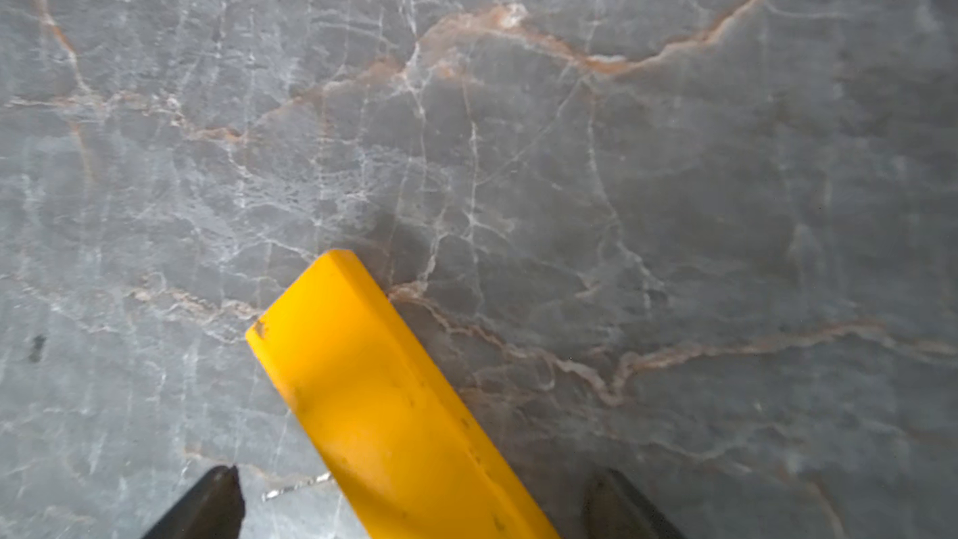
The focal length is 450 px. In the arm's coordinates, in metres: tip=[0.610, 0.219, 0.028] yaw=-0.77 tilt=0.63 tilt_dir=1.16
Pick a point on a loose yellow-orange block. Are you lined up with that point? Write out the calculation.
Loose yellow-orange block: at (413, 458)
Where the gripper would land if it went straight down: (423, 489)
Offset right in the picture: about 0.001 m
Offset up in the picture: about 0.009 m
Picture right, in the arm's axes = (cos(yaw), sin(yaw)) = (cos(-0.77), sin(-0.77)) = (0.718, -0.696)
Picture up, in the arm's axes = (-sin(yaw), cos(yaw)) = (0.696, 0.718)
Move = offset right * picture right + offset up * picture up = 0.001 * (0.718, -0.696) + 0.009 * (0.696, 0.718) = (0.007, 0.006) m
Goal = tip + move = (0.610, 0.219) + (0.007, 0.006) = (0.617, 0.225) m
Length of the move = sqrt(0.007^2 + 0.006^2) = 0.009 m
Lined up (within 0.02 m)? 0.009 < 0.02, so yes
